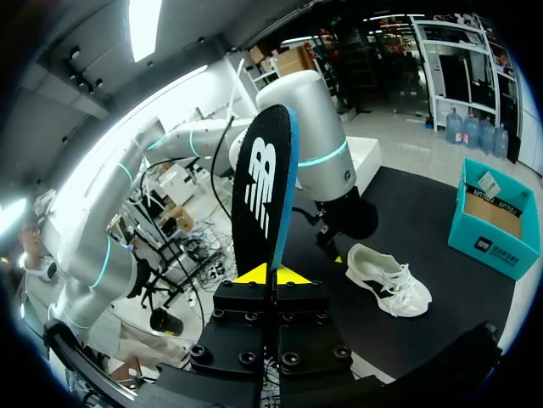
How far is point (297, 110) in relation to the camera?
0.655 ft

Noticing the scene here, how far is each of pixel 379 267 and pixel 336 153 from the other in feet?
1.176

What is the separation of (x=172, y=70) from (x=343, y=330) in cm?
531.0

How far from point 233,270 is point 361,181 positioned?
148.9 cm

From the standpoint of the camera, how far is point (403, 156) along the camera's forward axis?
69.42 inches

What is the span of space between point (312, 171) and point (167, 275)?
2.011 metres

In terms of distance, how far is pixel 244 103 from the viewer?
4.501 metres

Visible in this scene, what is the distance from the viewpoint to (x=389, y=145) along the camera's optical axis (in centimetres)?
202.3

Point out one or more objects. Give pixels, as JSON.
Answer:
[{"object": "black insole", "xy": [267, 191]}]

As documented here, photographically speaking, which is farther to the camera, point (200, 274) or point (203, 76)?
point (203, 76)

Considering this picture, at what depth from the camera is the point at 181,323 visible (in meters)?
1.352

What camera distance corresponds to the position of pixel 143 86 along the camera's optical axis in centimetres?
286.4

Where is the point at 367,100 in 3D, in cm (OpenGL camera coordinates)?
(237.5, 248.8, -353.2)

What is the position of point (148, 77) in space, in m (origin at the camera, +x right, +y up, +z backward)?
(-3.067, 3.011, -2.821)

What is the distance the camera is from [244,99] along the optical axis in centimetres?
447.2

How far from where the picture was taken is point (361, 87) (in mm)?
3825

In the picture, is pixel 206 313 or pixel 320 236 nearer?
pixel 320 236

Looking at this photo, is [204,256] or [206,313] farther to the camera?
[204,256]
